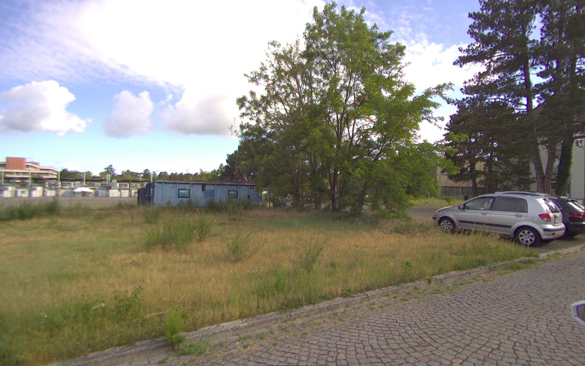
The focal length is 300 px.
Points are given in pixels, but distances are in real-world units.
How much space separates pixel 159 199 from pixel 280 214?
24.3 ft

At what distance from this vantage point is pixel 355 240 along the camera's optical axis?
8.92 m

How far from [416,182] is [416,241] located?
386cm

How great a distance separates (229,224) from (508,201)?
9668 millimetres

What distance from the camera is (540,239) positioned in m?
9.78

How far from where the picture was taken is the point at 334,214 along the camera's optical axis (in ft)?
41.6

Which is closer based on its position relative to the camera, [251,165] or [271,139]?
[271,139]

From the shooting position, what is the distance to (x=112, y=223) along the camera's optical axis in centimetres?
1194

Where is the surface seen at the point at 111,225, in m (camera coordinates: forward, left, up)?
(11.30, 6.92, -1.44)

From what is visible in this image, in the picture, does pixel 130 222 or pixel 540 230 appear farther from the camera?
pixel 130 222

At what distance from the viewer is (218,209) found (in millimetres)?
16515

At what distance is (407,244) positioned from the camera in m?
8.35

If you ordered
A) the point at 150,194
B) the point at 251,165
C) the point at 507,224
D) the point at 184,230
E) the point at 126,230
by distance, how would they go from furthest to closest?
1. the point at 251,165
2. the point at 150,194
3. the point at 126,230
4. the point at 507,224
5. the point at 184,230

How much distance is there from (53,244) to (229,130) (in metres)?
12.8

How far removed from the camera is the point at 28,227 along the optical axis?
10.8m

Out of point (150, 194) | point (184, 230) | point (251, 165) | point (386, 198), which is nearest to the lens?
point (184, 230)

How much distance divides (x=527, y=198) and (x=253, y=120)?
13389 millimetres

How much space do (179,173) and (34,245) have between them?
36.9 ft

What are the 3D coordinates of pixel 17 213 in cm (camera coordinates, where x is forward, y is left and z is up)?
(1227, 1132, -113)

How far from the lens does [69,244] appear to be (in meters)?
7.97

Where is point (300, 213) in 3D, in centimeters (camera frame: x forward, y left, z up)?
(1326, -28, -121)

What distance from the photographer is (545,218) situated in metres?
8.75

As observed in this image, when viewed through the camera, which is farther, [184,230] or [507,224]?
[507,224]
